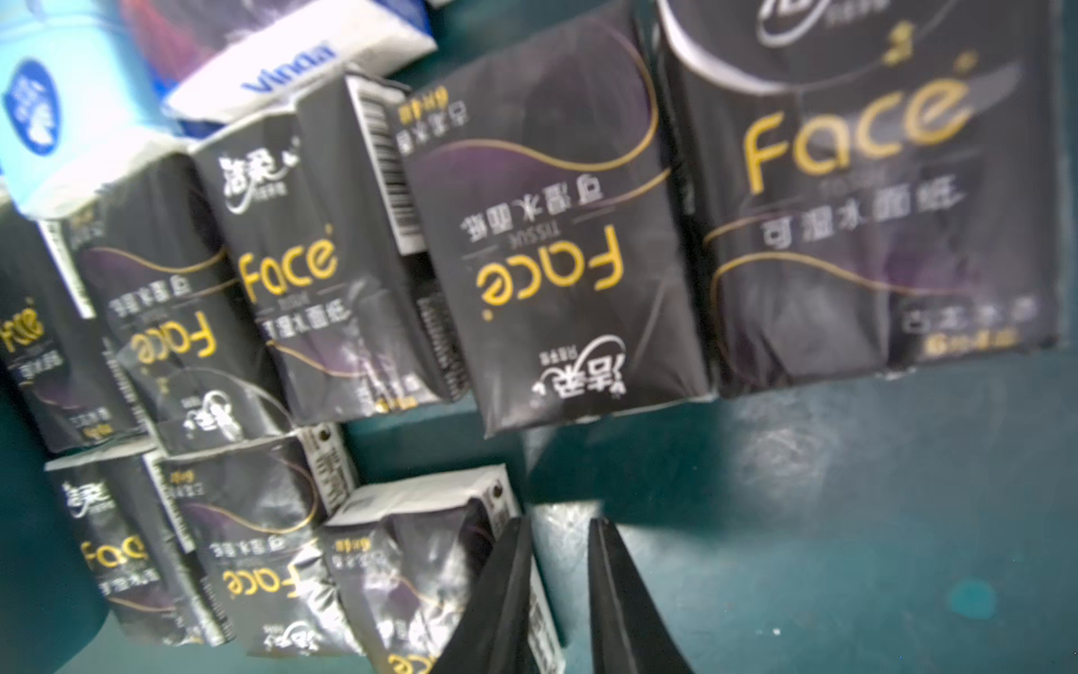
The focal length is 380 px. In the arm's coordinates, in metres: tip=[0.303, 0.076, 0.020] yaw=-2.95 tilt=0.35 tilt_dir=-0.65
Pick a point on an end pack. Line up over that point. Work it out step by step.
End pack: at (420, 560)
Going straight down, the gripper lands at: (546, 548)
Gap right in the picture ≈ -0.028 m
Gap up in the picture ≈ 0.000 m
Picture right, in the arm's axes = (cos(yaw), sin(yaw)) = (cos(-2.95), sin(-2.95)) = (-0.982, -0.190)
Picture up, in the arm's axes = (-sin(yaw), cos(yaw)) = (0.190, -0.982)
Move = gap right × picture right + gap up × picture up = -0.028 × (-0.982, -0.190) + 0.000 × (0.190, -0.982) = (0.027, 0.005) m
Target = tip + move = (0.303, 0.076) + (0.027, 0.005) = (0.330, 0.081) m
Distance to move = √(0.027² + 0.005²) = 0.027 m
Lined up to begin with (within 0.02 m)? 0.027 ≥ 0.02, so no
